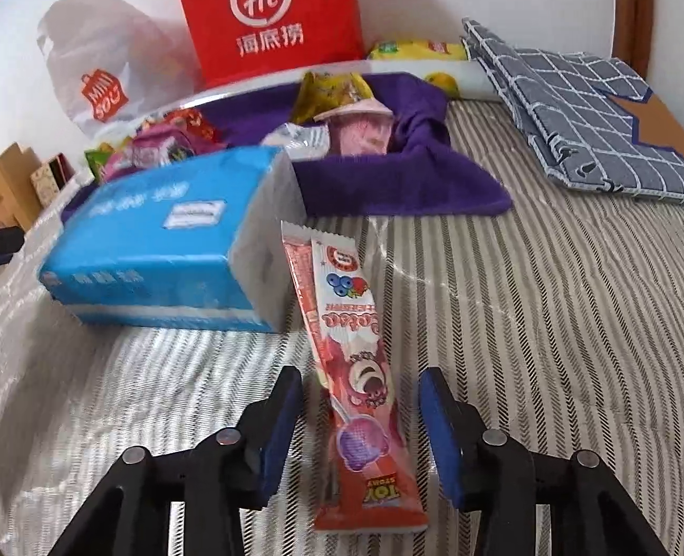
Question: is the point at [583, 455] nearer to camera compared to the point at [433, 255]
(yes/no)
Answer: yes

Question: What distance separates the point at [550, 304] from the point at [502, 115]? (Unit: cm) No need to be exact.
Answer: 25 cm

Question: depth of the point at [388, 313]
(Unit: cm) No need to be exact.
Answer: 15 cm

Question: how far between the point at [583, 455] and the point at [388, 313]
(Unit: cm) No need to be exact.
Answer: 10 cm

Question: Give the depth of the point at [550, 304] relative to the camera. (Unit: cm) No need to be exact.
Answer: 14 cm

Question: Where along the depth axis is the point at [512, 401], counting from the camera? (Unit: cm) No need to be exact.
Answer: 11 cm

